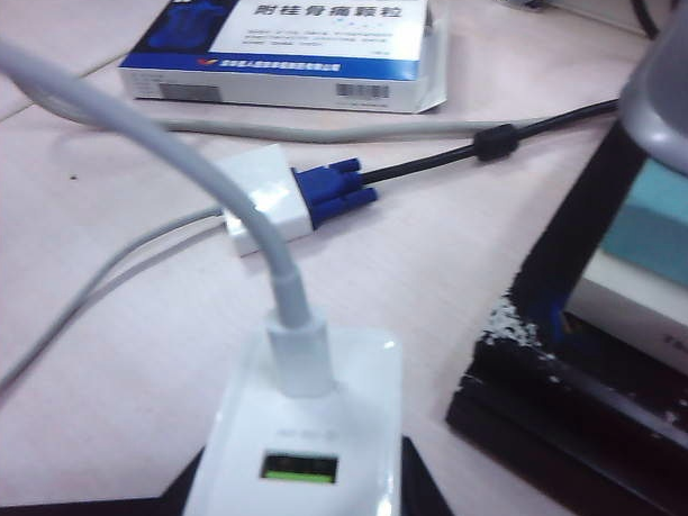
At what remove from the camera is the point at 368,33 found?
12.77 inches

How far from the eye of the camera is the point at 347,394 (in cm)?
9.1

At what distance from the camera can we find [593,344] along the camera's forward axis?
15.9cm

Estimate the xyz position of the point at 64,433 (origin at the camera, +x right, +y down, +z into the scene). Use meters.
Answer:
(-0.111, 0.070, 0.207)

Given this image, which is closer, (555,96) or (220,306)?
(220,306)

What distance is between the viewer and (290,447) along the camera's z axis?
0.272 feet

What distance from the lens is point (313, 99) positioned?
31.4 cm

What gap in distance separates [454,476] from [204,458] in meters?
0.13

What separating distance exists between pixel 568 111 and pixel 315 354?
0.28 meters

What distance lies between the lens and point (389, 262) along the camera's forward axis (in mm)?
245

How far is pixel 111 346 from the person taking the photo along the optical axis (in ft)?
0.75

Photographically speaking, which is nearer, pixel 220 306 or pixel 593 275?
pixel 593 275

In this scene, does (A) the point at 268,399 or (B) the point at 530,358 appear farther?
(B) the point at 530,358

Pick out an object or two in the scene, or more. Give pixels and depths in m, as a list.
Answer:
- white charger (298, 456): 0.082 m

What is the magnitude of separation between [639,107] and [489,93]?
18.3 centimetres

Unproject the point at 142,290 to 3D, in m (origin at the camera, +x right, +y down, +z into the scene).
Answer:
(-0.096, 0.015, 0.246)

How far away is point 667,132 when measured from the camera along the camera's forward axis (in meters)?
0.14

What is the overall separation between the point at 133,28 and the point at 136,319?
26.7cm
